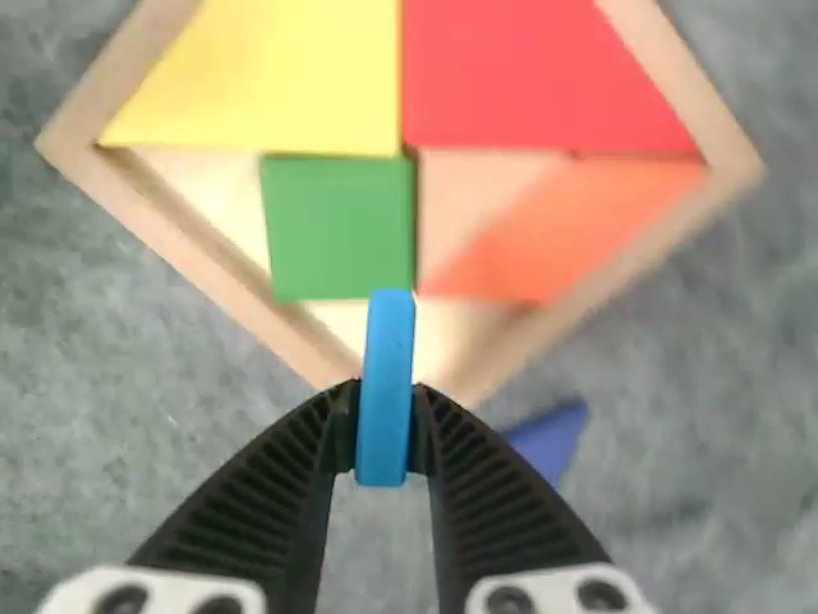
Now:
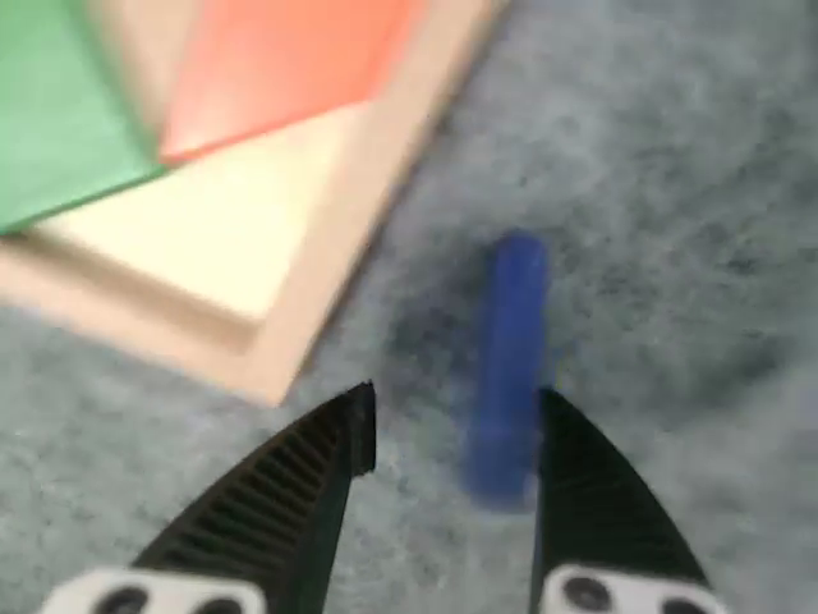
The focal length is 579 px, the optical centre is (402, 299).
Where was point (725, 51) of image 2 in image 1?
[725, 336]
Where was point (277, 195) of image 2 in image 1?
[466, 328]
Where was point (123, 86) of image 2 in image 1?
[426, 251]
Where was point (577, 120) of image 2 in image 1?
[642, 343]
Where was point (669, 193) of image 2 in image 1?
[673, 395]
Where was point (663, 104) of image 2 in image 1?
[687, 350]
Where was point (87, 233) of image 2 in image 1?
[329, 310]
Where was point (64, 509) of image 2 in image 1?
[157, 492]
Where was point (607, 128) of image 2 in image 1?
[656, 352]
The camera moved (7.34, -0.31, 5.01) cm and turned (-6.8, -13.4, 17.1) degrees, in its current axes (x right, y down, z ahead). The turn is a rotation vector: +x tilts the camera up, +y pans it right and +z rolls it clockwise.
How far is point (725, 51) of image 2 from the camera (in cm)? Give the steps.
Same point in image 1: (725, 336)
Lens distortion: small
Corrected for the turn = (725, 336) rotated by (6.8, 13.4, -17.1) degrees = (921, 130)
Disparity in x = 921 - 725 = 196 px
Pixels from centre = 921 - 402 = 519 px
Depth = (focal length * move right - pixels from centre * move ahead) / disparity = (579 * 7.34 - 519 * 5.01) / 196 = (4249.86 - 2600.19) / 196 = 1649.67 / 196 = 8.4 cm
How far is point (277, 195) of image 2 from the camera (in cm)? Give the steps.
Same point in image 1: (466, 328)
Lens distortion: small
Corrected for the turn = (466, 328) rotated by (6.8, 13.4, -17.1) degrees = (604, 217)
Disparity in x = 604 - 277 = 327 px
Pixels from centre = 604 - 402 = 202 px
Depth = (focal length * move right - pixels from centre * move ahead) / disparity = (579 * 7.34 - 202 * 5.01) / 327 = (4249.86 - 1012.02) / 327 = 3237.84 / 327 = 9.9 cm
